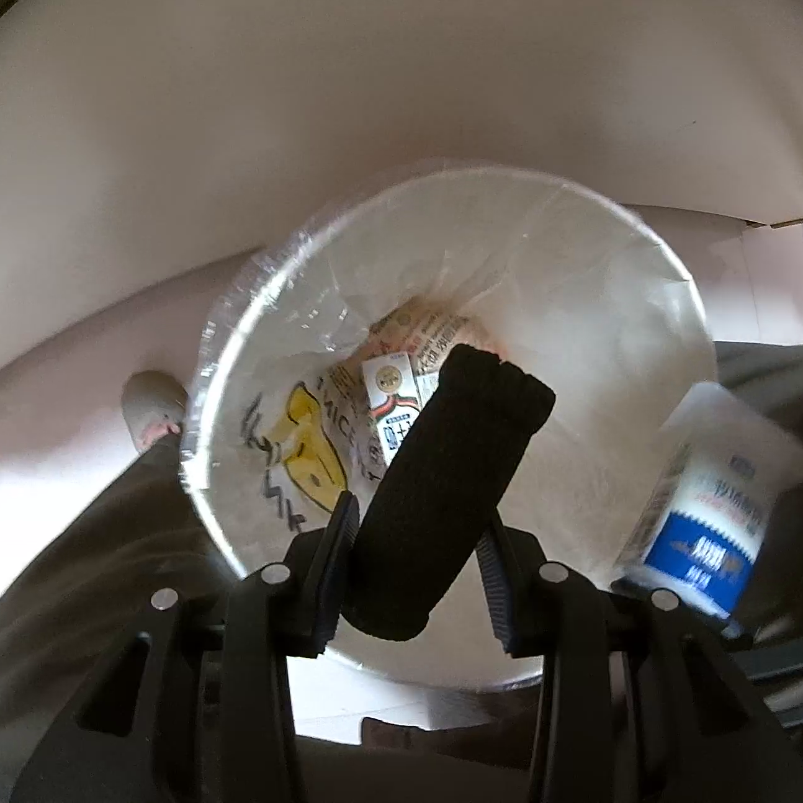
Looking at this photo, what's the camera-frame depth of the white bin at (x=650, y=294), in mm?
170 mm
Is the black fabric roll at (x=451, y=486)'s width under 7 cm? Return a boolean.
true
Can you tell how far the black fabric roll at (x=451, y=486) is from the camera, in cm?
9 cm
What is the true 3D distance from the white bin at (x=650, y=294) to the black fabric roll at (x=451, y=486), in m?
0.16 m
